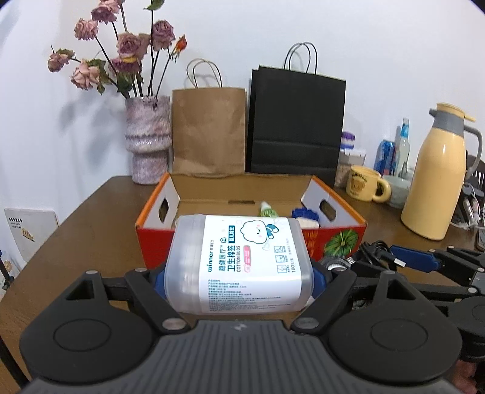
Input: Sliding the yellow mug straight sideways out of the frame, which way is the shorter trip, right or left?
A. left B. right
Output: B
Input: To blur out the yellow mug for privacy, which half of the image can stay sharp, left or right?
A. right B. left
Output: B
